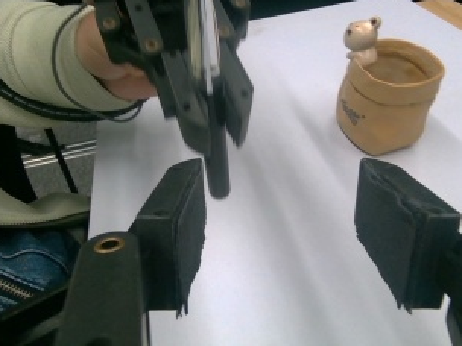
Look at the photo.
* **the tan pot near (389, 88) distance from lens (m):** 0.251
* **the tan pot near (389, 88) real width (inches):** 2.9
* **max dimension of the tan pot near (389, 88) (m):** 0.104
